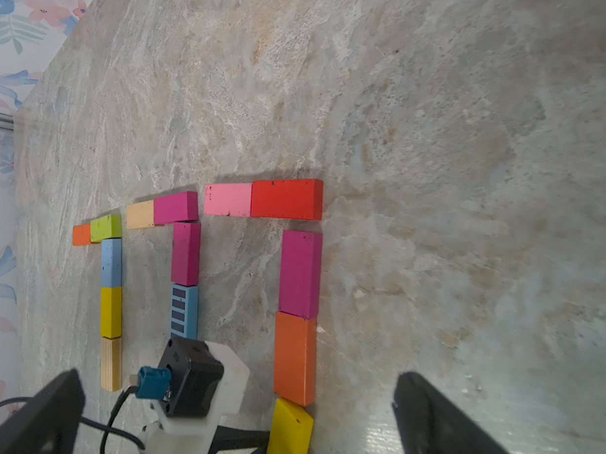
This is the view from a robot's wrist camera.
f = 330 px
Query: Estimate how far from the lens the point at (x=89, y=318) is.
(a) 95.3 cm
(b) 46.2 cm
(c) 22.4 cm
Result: (b)
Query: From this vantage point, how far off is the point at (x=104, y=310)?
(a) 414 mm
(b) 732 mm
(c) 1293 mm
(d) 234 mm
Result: (a)
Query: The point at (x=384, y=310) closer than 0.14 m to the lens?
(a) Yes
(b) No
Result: (b)
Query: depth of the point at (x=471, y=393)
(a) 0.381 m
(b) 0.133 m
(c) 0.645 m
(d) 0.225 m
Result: (d)
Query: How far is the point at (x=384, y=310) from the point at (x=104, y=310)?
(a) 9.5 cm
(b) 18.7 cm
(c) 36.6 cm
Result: (c)
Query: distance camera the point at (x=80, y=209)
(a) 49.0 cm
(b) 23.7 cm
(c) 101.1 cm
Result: (a)
